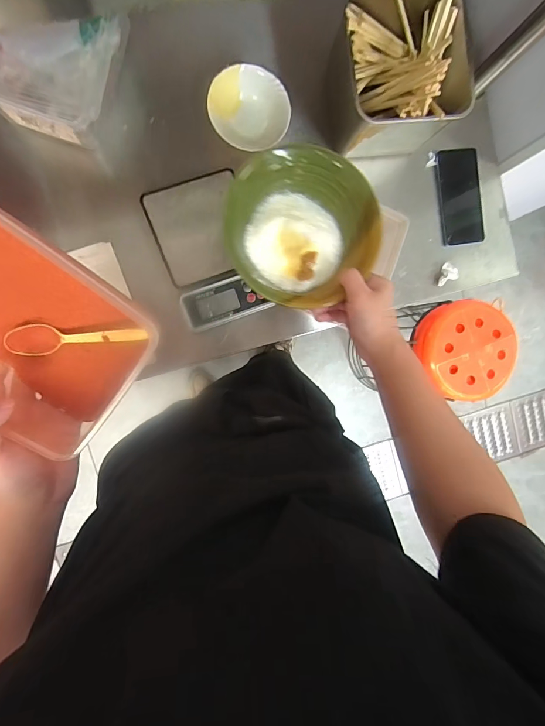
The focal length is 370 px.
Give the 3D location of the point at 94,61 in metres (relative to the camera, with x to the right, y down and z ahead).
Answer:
(-0.234, -0.397, 0.481)

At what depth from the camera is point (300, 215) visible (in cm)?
48.3

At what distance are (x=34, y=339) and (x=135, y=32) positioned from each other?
524 mm

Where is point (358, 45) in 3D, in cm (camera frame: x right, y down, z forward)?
(11.8, -43.3, 49.7)

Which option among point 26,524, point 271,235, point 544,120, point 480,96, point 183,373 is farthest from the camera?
point 183,373

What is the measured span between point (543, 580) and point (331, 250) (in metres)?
0.399

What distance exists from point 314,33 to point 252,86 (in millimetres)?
137

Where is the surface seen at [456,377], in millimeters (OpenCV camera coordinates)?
(518, 41, 1030)

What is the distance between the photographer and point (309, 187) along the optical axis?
50.0 centimetres

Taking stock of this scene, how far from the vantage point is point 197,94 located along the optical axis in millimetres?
586

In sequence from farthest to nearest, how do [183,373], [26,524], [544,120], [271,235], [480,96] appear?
[183,373], [480,96], [544,120], [271,235], [26,524]

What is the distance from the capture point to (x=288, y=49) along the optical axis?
623 millimetres

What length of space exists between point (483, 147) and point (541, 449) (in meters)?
1.610

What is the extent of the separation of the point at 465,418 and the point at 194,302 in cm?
150.8

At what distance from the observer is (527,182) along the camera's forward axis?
1.316m

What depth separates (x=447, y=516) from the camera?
375 mm

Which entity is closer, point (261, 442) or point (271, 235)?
point (261, 442)

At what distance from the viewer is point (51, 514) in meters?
0.342

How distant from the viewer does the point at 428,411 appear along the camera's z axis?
40.3 centimetres

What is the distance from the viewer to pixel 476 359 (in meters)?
1.037

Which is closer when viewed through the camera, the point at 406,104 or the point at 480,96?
the point at 406,104

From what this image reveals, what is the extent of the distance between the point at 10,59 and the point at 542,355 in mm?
1983
